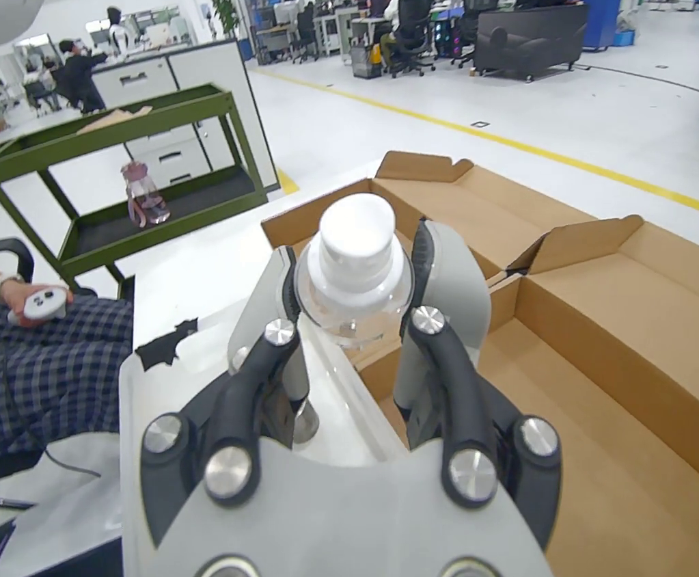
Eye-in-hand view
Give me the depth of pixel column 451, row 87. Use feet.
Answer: 10ft
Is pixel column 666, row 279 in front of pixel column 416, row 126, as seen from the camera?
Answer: Yes
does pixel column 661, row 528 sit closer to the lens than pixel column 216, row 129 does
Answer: Yes
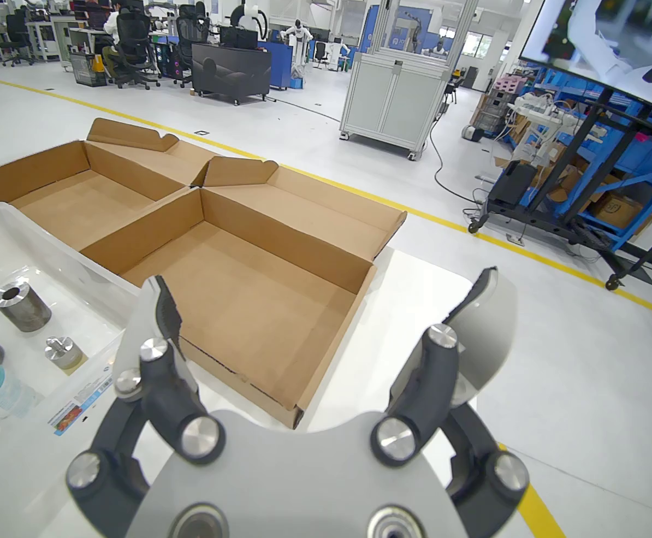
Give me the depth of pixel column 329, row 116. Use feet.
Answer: 12ft
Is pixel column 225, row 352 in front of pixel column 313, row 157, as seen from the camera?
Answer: Yes
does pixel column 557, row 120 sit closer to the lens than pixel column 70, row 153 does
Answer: No
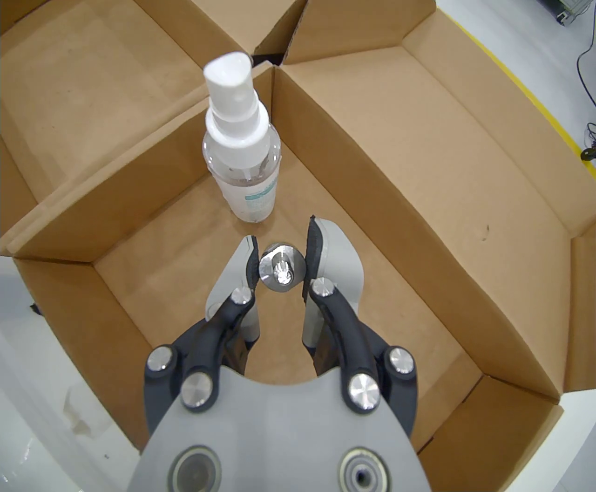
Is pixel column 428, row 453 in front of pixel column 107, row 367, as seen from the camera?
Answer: No
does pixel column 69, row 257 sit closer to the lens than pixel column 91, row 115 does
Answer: Yes
